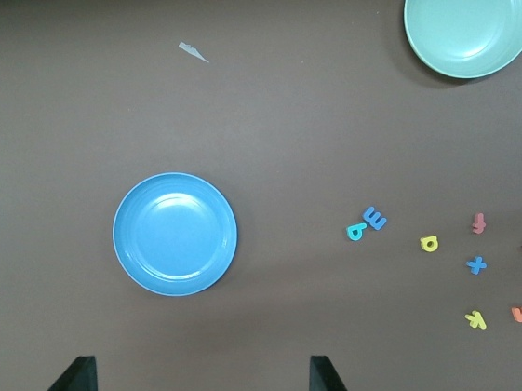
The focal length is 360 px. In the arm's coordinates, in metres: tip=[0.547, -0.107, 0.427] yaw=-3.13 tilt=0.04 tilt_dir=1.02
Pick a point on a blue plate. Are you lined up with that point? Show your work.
Blue plate: at (175, 225)
Spot straight below the gripper: (226, 234)
Gap right in the image ≈ -0.084 m
Gap up in the image ≈ 0.014 m
Image right, in the arm's axes = (cos(yaw), sin(yaw)) = (cos(-3.13), sin(-3.13)) = (-1.000, -0.012)
Image up, in the arm's axes = (-sin(yaw), cos(yaw)) = (0.012, -1.000)
Move = gap right × image right + gap up × image up = -0.084 × (-1.000, -0.012) + 0.014 × (0.012, -1.000) = (0.084, -0.013) m
Goal = tip + move = (0.547, -0.107) + (0.084, -0.013) = (0.631, -0.120) m
Length of the move = √(0.084² + (-0.013)²) = 0.085 m
Lined up (within 0.02 m)? 0.085 ≥ 0.02, so no
